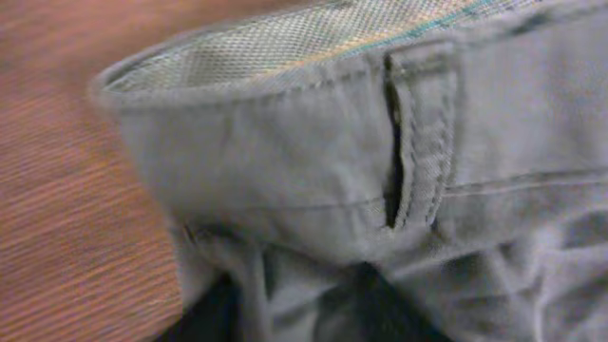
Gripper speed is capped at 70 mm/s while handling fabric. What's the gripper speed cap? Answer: 70 mm/s
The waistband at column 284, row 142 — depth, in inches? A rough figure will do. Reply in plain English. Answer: The camera is 4 inches from the waistband at column 284, row 142.
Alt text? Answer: Close-up of a grey garment's waistband with a belt loop, lying on a brown surface.
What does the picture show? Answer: It shows the top of a grey fabric garment with a stitched belt loop and a lighter woven lining, on a reddish-brown surface that looks like wood.
